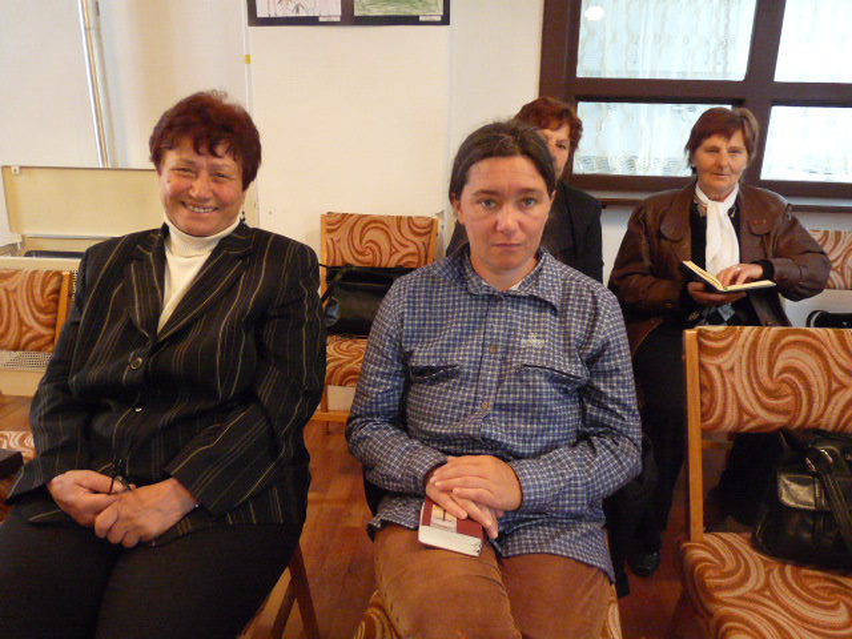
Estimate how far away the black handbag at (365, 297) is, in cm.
232.4
